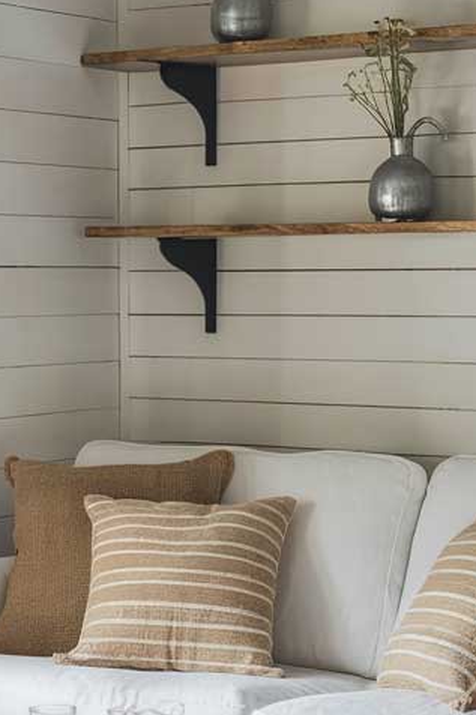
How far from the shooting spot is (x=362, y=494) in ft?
12.9

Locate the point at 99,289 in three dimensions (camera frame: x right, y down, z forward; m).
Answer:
(-0.34, -0.17, 4.67)

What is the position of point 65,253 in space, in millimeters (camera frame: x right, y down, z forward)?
(-420, -253, 4568)

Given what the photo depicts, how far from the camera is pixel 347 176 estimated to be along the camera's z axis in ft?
14.2

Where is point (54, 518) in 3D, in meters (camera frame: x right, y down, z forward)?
(-0.39, 0.35, 4.01)

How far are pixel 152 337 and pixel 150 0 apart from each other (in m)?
0.83

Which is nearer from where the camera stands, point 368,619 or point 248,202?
point 368,619

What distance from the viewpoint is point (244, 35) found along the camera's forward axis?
170 inches

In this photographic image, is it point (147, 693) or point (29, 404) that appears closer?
point (147, 693)

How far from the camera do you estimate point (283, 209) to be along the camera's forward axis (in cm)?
445

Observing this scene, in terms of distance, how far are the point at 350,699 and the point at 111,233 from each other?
156 cm

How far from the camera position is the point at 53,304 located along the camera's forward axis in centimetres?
453

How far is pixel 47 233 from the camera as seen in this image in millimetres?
4511

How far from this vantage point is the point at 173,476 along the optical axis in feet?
13.4

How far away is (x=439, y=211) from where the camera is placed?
4.17 m

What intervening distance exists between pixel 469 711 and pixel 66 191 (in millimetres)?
1852

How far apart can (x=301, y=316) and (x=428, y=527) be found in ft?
2.57

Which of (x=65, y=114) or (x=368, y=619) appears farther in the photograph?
(x=65, y=114)

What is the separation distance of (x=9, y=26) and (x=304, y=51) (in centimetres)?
71

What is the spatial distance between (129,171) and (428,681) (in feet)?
6.03

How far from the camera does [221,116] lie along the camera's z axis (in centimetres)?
455
